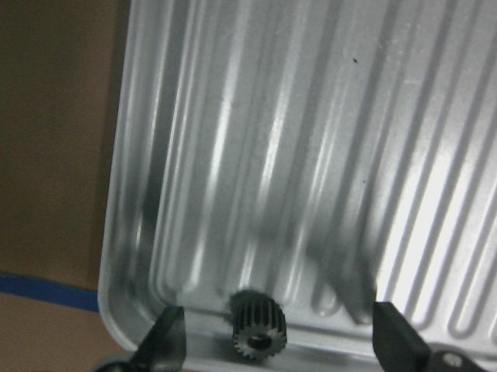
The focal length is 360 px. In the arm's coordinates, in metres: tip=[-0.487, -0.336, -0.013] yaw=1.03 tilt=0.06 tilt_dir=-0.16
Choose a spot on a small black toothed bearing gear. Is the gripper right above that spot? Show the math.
Small black toothed bearing gear: at (259, 325)
Where the gripper would land: (276, 315)
Offset right in the image ≈ -0.008 m
Offset up in the image ≈ 0.008 m, ignoring height (the point only appears below the landing spot because of the viewpoint)
Image right, in the arm's axes = (cos(yaw), sin(yaw)) = (cos(1.03), sin(1.03)) = (0.515, 0.857)
Image up, in the arm's axes = (-sin(yaw), cos(yaw)) = (-0.857, 0.515)
Move = offset right × image right + offset up × image up = -0.008 × (0.515, 0.857) + 0.008 × (-0.857, 0.515) = (-0.011, -0.003) m
Target = tip + move = (-0.487, -0.336) + (-0.011, -0.003) = (-0.498, -0.339) m
Length of the move = √((-0.011)² + (-0.003)²) = 0.011 m
Lined up (within 0.02 m)? 0.011 < 0.02, so yes
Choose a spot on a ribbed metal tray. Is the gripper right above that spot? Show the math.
Ribbed metal tray: at (306, 147)
Where the gripper would land: (276, 315)
Offset right in the image ≈ 0.011 m
Offset up in the image ≈ 0.075 m
Image right, in the arm's axes = (cos(yaw), sin(yaw)) = (cos(1.03), sin(1.03)) = (0.515, 0.857)
Image up, in the arm's axes = (-sin(yaw), cos(yaw)) = (-0.857, 0.515)
Move = offset right × image right + offset up × image up = 0.011 × (0.515, 0.857) + 0.075 × (-0.857, 0.515) = (-0.059, 0.048) m
Target = tip + move = (-0.487, -0.336) + (-0.059, 0.048) = (-0.546, -0.288) m
Length of the move = √((-0.059)² + 0.048²) = 0.076 m
Lined up (within 0.02 m)? 0.076 ≥ 0.02, so no
